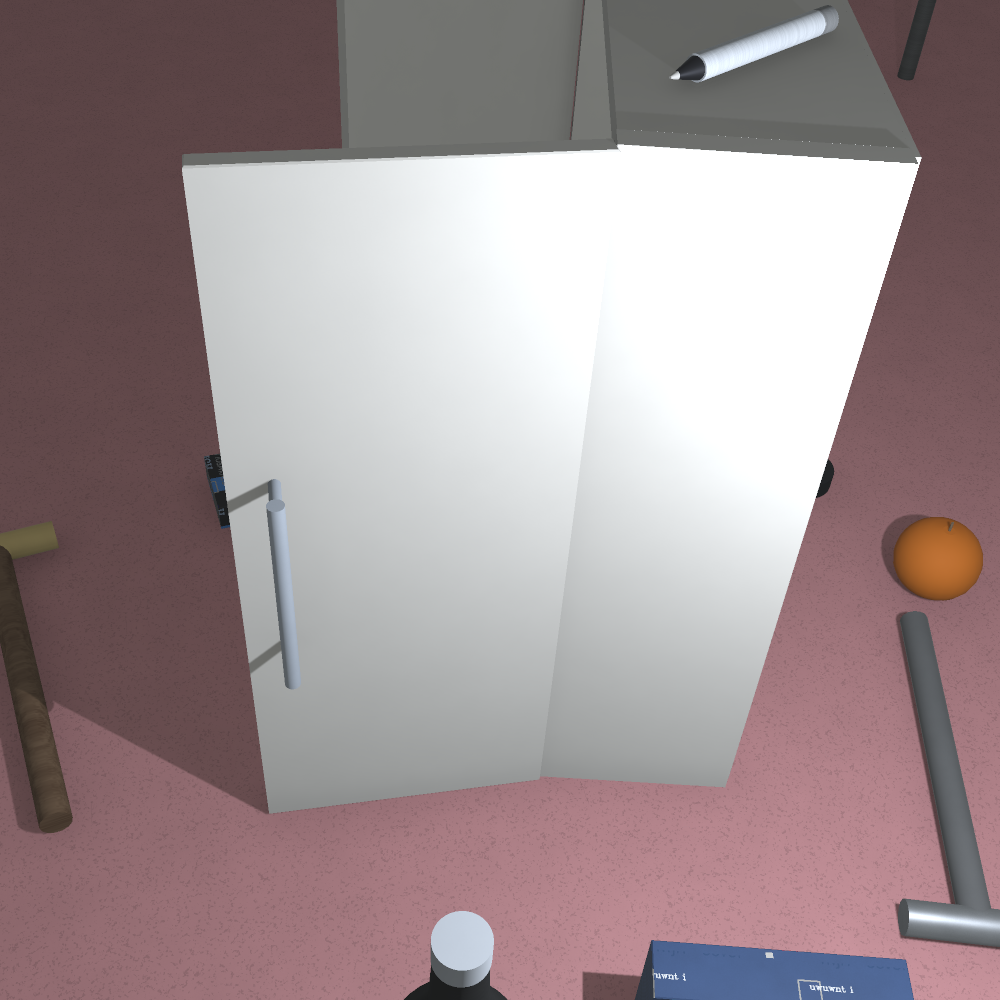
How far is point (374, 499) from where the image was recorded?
0.755 meters

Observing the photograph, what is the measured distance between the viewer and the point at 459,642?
0.862 meters

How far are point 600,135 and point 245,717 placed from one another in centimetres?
59.9

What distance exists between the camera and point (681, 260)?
67.0cm

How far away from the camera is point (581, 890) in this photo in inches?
36.63

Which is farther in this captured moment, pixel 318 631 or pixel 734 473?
pixel 318 631

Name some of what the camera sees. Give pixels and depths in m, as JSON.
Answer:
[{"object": "marker", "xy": [757, 44], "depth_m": 0.701}]

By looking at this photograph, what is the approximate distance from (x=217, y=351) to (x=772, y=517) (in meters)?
0.372

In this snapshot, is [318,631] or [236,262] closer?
[236,262]

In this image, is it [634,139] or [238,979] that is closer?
[634,139]

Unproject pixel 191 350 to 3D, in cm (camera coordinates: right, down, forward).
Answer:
(-35.8, -17.3, 140.9)

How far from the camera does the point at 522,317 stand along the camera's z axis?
2.236 feet

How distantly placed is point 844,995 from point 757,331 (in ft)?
1.421

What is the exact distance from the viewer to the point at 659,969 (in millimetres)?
794

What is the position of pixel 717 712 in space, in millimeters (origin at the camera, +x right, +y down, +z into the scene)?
(168, 164, 939)

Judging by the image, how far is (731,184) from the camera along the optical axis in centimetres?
63.8

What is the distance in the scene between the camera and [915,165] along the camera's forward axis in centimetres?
62.8

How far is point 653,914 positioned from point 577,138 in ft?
2.178
